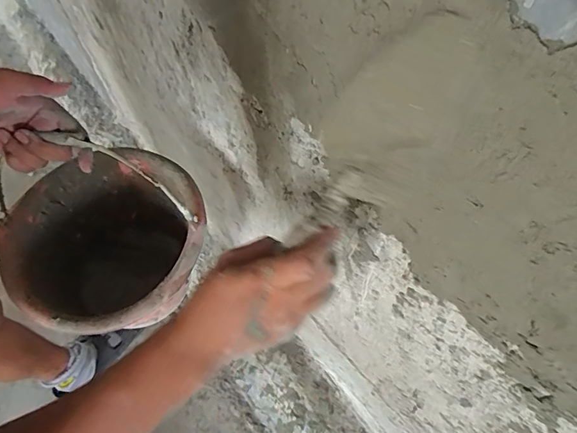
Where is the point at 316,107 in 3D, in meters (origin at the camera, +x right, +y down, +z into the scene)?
(0.025, -0.097, 0.389)

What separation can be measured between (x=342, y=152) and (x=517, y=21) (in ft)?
0.526

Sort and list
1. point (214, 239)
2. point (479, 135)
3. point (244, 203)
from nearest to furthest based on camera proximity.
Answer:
point (479, 135) → point (244, 203) → point (214, 239)

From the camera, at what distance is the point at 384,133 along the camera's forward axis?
0.305 metres

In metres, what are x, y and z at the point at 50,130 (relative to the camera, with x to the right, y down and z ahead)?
(-0.259, -0.093, 0.479)

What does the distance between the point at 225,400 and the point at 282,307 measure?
36.44 inches

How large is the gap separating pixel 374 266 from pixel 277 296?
17.8cm

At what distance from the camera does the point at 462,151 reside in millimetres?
270

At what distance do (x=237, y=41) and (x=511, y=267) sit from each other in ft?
1.115

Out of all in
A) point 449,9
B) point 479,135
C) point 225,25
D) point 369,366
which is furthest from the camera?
point 369,366

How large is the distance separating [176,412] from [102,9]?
96.5 cm

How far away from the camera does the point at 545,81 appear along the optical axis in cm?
20.6

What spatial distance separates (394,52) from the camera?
269 mm

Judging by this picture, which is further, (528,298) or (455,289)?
(455,289)

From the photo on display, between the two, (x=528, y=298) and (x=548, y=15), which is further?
(x=528, y=298)

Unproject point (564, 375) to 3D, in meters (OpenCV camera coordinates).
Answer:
(0.198, 0.114, 0.310)

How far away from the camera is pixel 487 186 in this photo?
271 mm

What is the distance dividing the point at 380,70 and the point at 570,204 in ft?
0.453

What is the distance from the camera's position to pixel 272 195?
2.090 ft

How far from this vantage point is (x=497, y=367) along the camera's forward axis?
387mm

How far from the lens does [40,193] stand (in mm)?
670

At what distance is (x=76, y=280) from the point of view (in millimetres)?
756

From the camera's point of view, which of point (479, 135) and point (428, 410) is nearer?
point (479, 135)
